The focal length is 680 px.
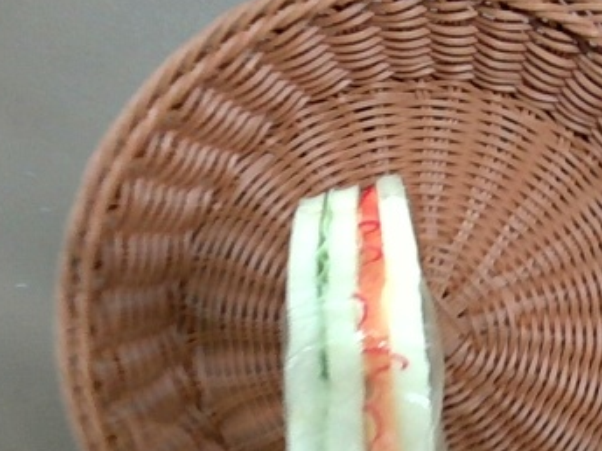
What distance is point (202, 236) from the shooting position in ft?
1.044

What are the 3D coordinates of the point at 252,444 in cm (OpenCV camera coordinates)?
(-2.3, 10.3, 31.6)

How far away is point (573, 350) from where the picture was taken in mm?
287

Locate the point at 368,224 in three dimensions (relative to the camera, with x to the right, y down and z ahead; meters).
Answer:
(0.026, 0.000, 0.255)

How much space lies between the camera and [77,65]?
33.4cm

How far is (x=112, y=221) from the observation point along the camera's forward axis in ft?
0.933

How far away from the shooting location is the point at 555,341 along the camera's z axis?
0.289 meters

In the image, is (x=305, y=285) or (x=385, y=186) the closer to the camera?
(x=305, y=285)

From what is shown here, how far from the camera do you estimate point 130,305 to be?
0.300 m

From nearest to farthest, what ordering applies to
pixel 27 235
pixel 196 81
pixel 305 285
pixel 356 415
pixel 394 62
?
pixel 356 415 < pixel 305 285 < pixel 196 81 < pixel 394 62 < pixel 27 235

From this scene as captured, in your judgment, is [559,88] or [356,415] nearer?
[356,415]

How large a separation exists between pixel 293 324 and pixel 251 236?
0.255 ft

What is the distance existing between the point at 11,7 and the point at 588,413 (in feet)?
1.044

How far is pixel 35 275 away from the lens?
34.1 cm

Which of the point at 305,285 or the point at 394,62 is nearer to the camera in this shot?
the point at 305,285

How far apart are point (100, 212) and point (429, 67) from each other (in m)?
0.147

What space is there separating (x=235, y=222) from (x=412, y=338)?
0.117m

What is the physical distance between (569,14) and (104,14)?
0.667 feet

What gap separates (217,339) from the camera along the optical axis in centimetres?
31.6

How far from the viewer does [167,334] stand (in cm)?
31.5

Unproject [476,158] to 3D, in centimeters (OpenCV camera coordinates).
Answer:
(7.7, -3.0, 29.6)

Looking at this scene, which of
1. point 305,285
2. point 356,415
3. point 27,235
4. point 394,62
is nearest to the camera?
point 356,415

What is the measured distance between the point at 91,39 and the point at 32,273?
112 mm
